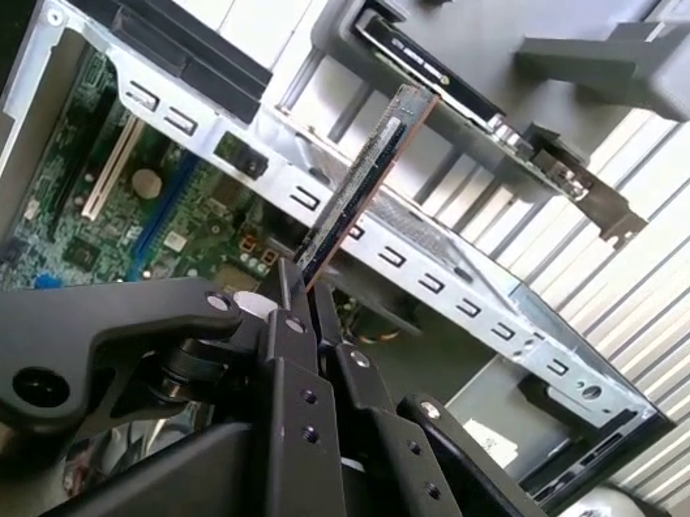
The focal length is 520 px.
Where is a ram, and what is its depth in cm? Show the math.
Pixel: (373, 169)
Opposite edges: (300, 270), (422, 88)
Size in pixels = sqrt((422 - 300)**2 + (270 - 88)**2) = 219 px
Real size ~ 5.7 cm
Distance from the camera = focal length * real size / size in pixels = 520 * 5.7 / 219 = 13.5 cm
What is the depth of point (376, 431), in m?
0.09
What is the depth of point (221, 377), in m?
0.11
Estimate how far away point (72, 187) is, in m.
0.35
